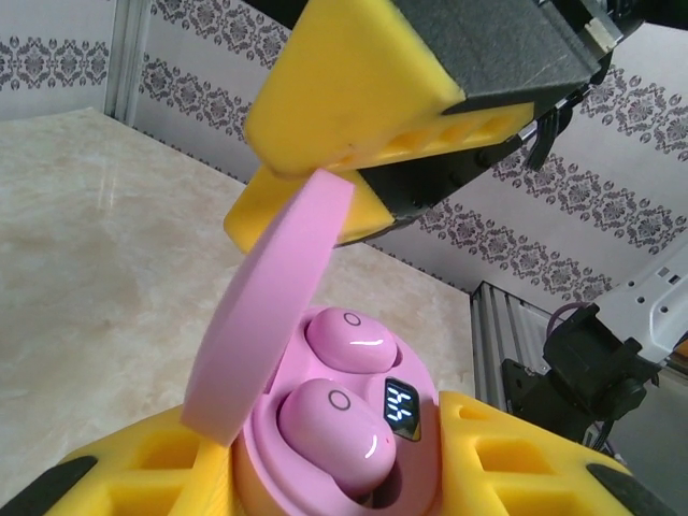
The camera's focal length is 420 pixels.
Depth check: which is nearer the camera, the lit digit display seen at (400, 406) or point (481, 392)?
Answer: The lit digit display seen at (400, 406)
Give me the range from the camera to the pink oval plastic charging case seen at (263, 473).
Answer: 2.6 inches
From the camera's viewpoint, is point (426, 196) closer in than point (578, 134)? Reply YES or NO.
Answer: YES
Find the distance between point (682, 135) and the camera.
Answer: 23.0 inches
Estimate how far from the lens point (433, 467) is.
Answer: 2.9 inches
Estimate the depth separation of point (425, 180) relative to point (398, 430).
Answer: 3.5 inches
